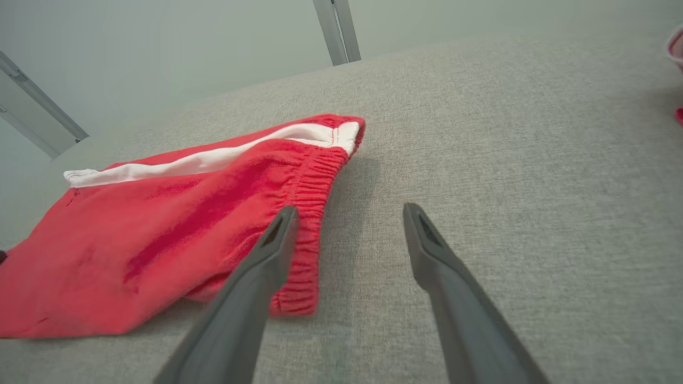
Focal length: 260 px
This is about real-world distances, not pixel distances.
Query: Kindly provide the distance between the spot at [593, 166] and the spot at [562, 289].
Result: 75 mm
Query: How far apart are the spot at [591, 294] and the spot at [225, 246] in real space, point to point?
Result: 161 mm
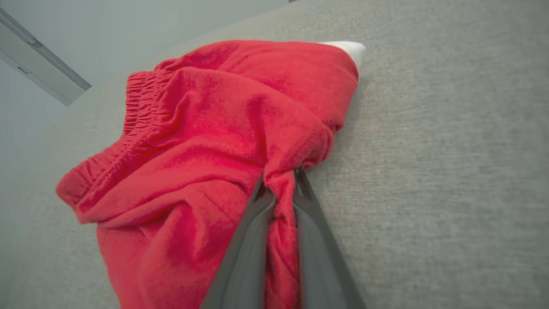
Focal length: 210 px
Query: Kindly provide the distance between the spot at [127, 53] and the spot at [147, 147].
Result: 868 mm
Query: How far apart are the spot at [471, 207] and the spot at [112, 56] in real space, point to point?
Result: 1066 mm
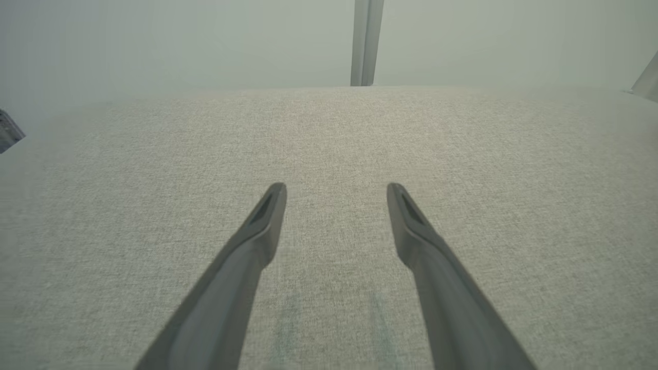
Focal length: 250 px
Query: Kindly provide the distance between the spot at [300, 304] and the spot at [437, 69].
Result: 769 mm
Query: How far apart are the spot at [142, 60] and the spot at [320, 134] in real space, point to point?
Result: 606 mm
